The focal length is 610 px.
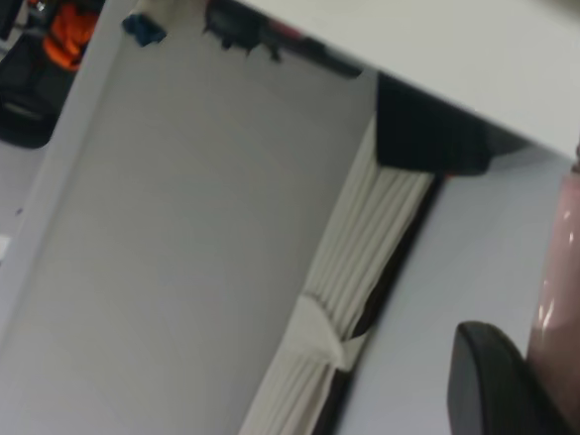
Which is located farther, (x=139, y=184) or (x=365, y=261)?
(x=139, y=184)

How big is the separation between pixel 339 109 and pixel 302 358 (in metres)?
0.521

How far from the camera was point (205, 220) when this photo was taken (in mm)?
1280

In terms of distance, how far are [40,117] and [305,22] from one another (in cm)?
336.9

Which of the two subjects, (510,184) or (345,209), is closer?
(510,184)

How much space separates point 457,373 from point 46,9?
2.737m

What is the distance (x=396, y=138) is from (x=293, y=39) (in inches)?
11.28

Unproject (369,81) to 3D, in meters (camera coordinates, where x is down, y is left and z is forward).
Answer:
(-0.283, -0.165, 1.272)

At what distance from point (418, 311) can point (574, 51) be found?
66.5 centimetres

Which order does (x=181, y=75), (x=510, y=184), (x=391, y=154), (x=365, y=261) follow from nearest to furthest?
(x=510, y=184) → (x=391, y=154) → (x=365, y=261) → (x=181, y=75)

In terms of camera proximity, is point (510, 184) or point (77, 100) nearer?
point (510, 184)

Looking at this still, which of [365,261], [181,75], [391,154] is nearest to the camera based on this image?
[391,154]

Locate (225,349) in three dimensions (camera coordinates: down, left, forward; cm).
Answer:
(28.7, 14.0, 131.5)

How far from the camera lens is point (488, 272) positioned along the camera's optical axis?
794 millimetres

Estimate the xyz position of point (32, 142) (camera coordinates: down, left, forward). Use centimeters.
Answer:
(-43.9, 150.1, 358.2)

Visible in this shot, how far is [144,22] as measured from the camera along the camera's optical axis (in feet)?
3.914

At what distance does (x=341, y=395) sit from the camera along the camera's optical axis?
1.173m

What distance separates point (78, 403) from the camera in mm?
1289

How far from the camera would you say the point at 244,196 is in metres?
1.282

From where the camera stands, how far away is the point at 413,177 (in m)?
1.058

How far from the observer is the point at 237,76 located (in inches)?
49.17

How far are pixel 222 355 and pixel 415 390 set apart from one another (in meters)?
0.548

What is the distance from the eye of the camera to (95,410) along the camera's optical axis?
1.294 meters
